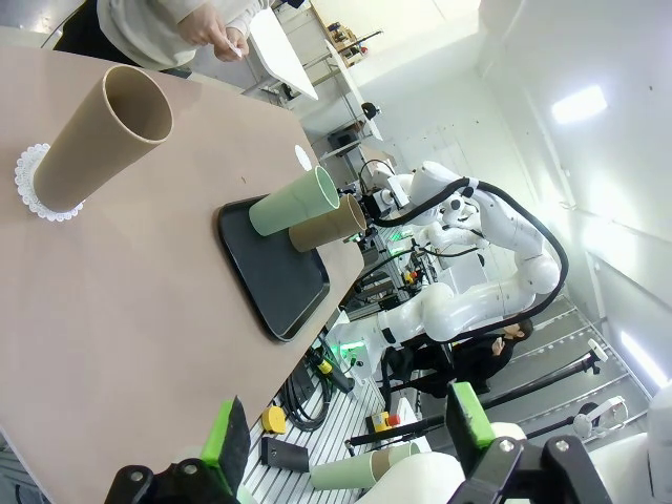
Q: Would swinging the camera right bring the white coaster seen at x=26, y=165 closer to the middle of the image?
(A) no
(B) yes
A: A
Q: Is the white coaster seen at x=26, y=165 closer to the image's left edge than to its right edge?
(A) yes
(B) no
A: A
